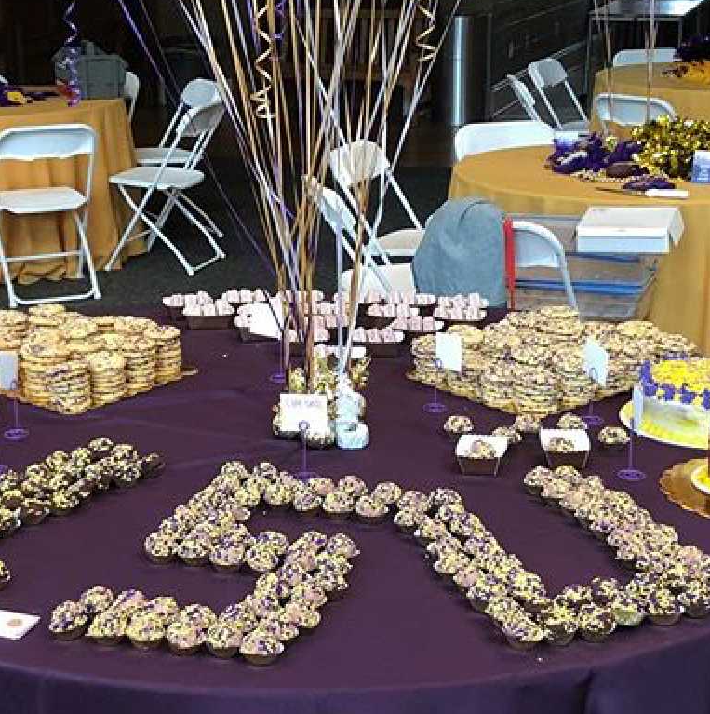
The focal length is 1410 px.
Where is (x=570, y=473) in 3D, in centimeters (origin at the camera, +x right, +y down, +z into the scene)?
(33, 18, 215)

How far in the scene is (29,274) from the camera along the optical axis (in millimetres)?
6720

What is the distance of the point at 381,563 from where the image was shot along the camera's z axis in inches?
76.0

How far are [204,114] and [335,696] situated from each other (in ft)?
17.9

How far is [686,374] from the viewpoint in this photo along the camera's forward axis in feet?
7.87

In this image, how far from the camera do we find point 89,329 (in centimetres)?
273

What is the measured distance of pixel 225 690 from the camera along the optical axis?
62.6 inches

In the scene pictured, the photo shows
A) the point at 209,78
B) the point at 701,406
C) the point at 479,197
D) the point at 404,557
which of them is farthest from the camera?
the point at 209,78

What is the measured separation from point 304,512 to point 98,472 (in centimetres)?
33

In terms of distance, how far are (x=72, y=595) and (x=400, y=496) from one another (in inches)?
20.6

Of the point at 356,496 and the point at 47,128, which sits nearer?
the point at 356,496

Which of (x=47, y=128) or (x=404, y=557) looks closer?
(x=404, y=557)

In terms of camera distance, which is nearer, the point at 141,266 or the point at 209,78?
the point at 141,266

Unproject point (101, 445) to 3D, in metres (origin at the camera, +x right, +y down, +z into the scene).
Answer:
(-0.41, 0.14, 2.26)

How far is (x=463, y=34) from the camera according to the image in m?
10.9

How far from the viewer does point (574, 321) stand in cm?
275

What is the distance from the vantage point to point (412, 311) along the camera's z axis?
2.98 meters

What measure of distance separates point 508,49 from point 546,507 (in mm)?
9975

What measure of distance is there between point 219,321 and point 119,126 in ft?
13.7

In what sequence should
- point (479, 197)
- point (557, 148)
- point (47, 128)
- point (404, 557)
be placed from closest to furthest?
point (404, 557) → point (479, 197) → point (557, 148) → point (47, 128)

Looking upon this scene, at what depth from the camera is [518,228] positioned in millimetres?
3732

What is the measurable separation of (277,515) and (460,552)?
12.8 inches

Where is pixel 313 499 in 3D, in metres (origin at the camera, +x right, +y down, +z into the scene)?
(-0.06, 0.21, 2.09)
